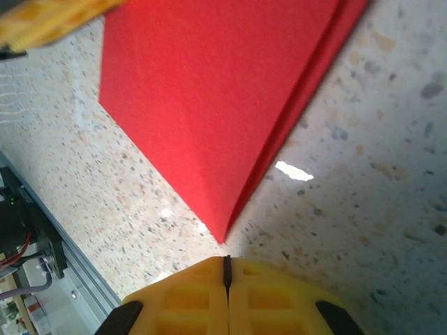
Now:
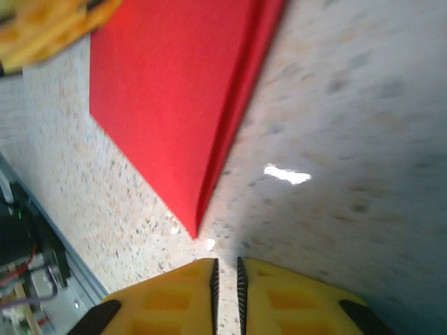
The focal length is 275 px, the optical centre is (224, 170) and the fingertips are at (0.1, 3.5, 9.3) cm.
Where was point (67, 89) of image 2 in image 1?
[72, 73]
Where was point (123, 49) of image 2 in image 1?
[147, 34]
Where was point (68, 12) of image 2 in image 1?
out of view
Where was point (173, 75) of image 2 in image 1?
[211, 66]
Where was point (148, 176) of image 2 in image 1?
[168, 174]
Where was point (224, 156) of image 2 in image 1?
[270, 161]
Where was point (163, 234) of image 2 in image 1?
[181, 235]
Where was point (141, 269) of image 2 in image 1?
[151, 267]
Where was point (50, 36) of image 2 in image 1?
[67, 15]
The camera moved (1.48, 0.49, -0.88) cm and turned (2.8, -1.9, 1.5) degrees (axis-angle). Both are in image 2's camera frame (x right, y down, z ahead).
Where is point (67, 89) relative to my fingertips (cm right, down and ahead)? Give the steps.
Match in image 1: (72, 73)
Lens distortion: small
With the camera's turn undone = (72, 73) rotated by (-2.8, 1.9, -1.5) degrees = (84, 93)
Shift in x = 84 − 67 = 17 px
Pixels from centre = 84 − 224 = -140 px
Depth = (focal length × move right − pixels from centre × move ahead) ÷ shift = (275 × 1.48 − (-140) × (-0.88)) ÷ 17 = (407 − 123.2) ÷ 17 = 283.8 ÷ 17 = 16.7 cm
Right of the camera ≈ -9.7 cm
Down from the camera ≈ -5.0 cm
Offset = (right, down, depth) − fingertips = (-9.7, -5.0, 16.7) − (0.1, 3.5, 9.3) = (-9.8, -8.5, 7.4) cm
Between the fingers? no
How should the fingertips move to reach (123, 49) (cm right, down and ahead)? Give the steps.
Match in image 1: (147, 34)
Lens distortion: small
With the camera's turn undone = (147, 34) rotated by (-2.8, 1.9, -1.5) degrees = (155, 53)
Shift in x = 155 − 123 = 32 px
Pixels from centre = 155 − 224 = -69 px
Depth = (focal length × move right − pixels from centre × move ahead) ÷ shift = (275 × 1.48 − (-69) × (-0.88)) ÷ 32 = (407 − 60.72) ÷ 32 = 346.28 ÷ 32 = 10.8 cm
Right of the camera = (x − centre x) × depth ÷ focal length = (123 − 224) × 10.8 ÷ 275 = -4.0 cm
Down from the camera = (y − centre y) × depth ÷ focal length = (49 − 170) × 10.8 ÷ 275 = -4.8 cm
Offset = (right, down, depth) − fingertips = (-4.0, -4.8, 10.8) − (0.1, 3.5, 9.3) = (-4.1, -8.3, 1.5) cm
Between the fingers? no
